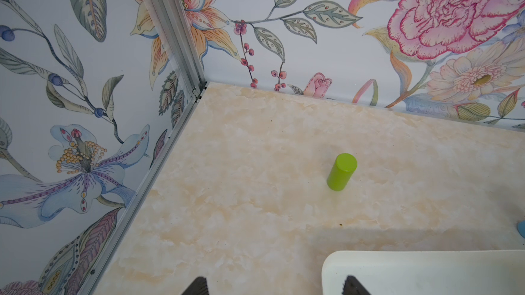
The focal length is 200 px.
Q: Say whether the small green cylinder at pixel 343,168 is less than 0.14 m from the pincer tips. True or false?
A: false
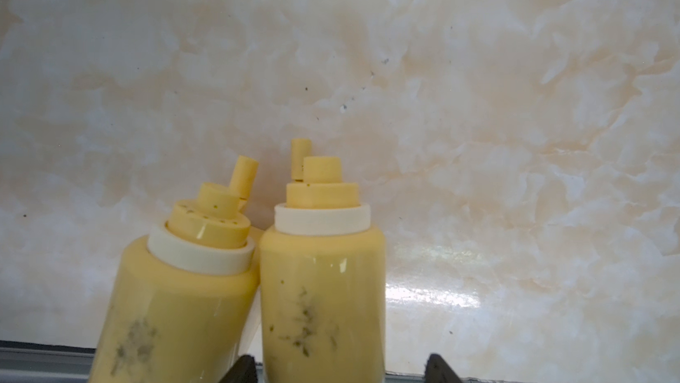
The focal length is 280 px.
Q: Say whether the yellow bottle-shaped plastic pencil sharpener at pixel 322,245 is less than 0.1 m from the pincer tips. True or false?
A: true
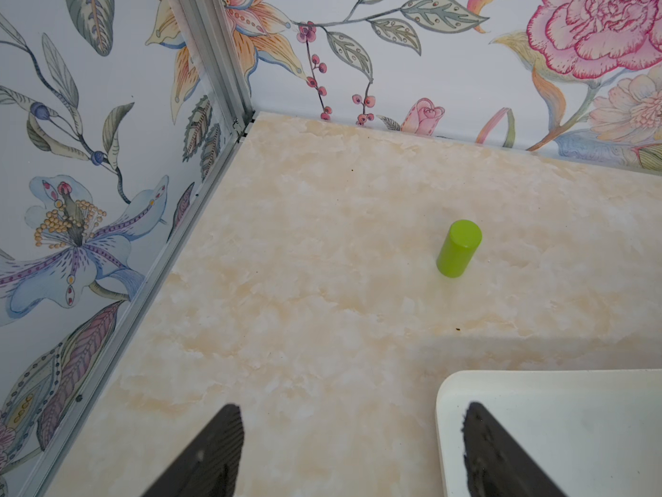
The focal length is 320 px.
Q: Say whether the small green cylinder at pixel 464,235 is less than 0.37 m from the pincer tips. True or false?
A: true
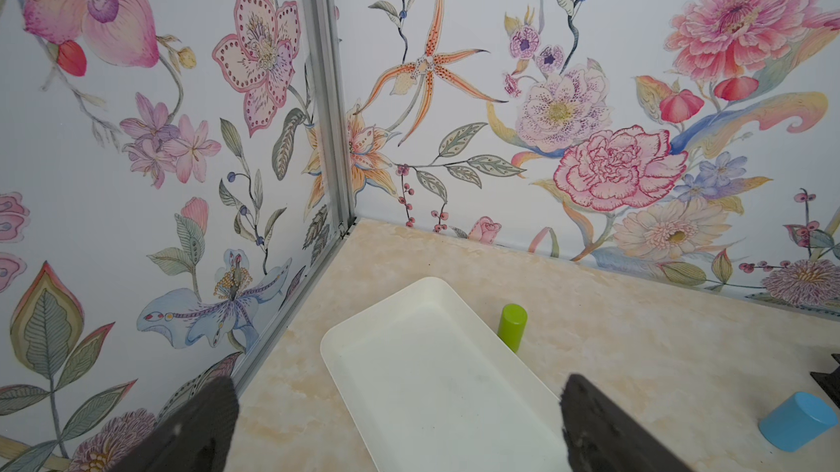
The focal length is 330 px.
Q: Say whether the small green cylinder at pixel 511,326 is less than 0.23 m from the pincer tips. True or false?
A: false
